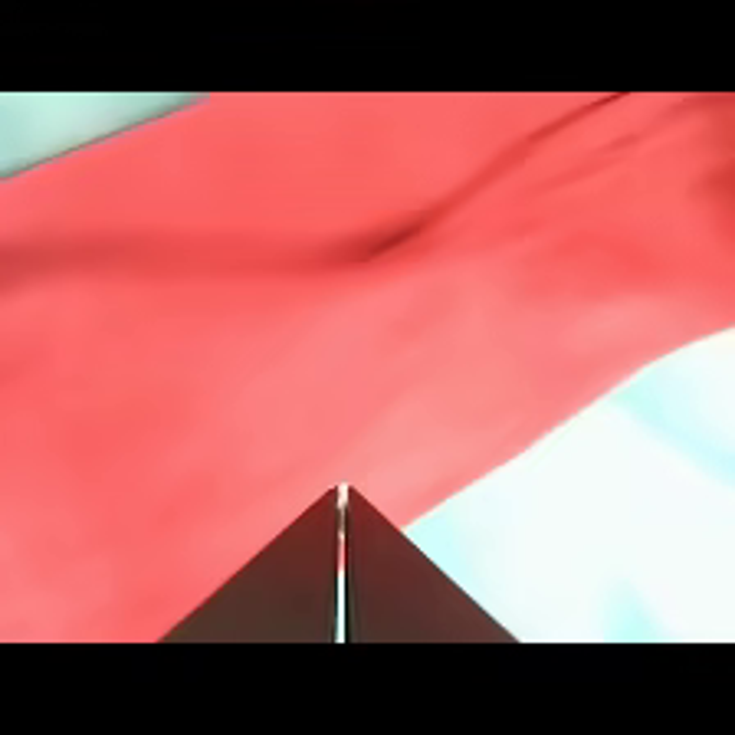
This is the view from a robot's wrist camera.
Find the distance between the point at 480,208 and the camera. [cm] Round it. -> Roughly 30 cm.
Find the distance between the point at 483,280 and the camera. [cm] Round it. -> Roughly 31 cm.
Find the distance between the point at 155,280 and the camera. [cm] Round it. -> Roughly 26 cm.
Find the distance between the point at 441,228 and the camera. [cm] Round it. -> Roughly 29 cm.
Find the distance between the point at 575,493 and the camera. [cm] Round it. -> Roughly 36 cm.
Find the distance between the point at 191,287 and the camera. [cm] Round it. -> Roughly 27 cm.
